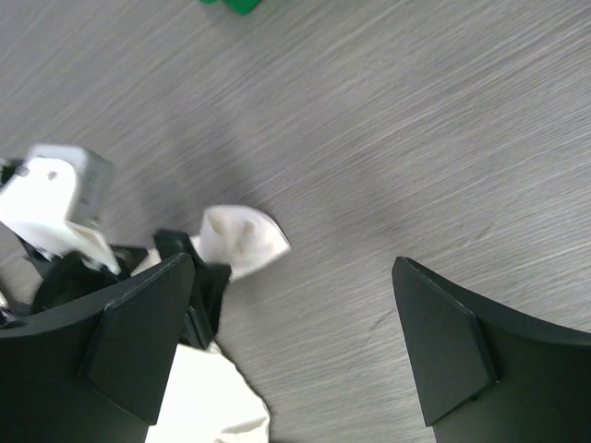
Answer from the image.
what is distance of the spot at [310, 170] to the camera The depth is 12 inches.
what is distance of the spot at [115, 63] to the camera The depth is 16 inches.
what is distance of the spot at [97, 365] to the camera The depth is 3 inches.
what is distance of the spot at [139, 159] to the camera The depth is 15 inches.
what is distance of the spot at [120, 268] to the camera The depth is 9 inches.
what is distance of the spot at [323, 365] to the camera The depth is 12 inches.
